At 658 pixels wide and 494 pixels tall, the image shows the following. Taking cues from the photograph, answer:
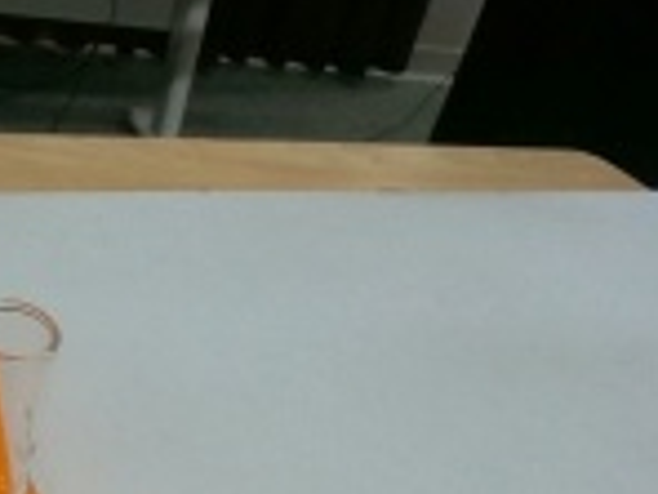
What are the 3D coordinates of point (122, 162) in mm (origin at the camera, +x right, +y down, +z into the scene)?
(-108, -44, 501)

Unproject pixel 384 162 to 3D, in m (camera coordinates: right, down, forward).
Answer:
(0.032, -0.051, 0.617)

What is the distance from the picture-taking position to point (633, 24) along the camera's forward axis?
140.6 centimetres

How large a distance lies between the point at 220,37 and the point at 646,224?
1.964 m

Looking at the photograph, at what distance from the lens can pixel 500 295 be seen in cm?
46.2

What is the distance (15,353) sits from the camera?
0.159 metres

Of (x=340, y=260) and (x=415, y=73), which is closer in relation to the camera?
(x=340, y=260)

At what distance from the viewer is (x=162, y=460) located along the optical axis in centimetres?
28.8

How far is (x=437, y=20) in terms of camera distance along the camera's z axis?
110.84 inches

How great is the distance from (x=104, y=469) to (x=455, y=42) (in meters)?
2.716

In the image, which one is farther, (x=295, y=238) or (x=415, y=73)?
(x=415, y=73)

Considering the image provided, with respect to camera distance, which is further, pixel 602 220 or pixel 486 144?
pixel 486 144

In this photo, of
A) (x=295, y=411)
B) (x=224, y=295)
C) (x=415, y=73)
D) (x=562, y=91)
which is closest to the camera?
(x=295, y=411)

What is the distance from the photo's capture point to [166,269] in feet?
1.267

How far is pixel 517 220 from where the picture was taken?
1.808 ft

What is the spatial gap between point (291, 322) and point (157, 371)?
7.2cm

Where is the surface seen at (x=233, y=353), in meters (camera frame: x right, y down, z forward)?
(-0.035, 0.039, 0.350)

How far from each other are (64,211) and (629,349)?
0.261 meters

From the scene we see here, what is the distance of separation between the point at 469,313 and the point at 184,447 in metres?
0.179

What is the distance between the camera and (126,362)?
32.4 centimetres

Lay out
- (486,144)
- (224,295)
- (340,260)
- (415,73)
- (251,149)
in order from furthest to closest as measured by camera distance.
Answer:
1. (415,73)
2. (486,144)
3. (251,149)
4. (340,260)
5. (224,295)

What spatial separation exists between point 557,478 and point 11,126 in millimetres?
1697

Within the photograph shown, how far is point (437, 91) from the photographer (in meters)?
2.877
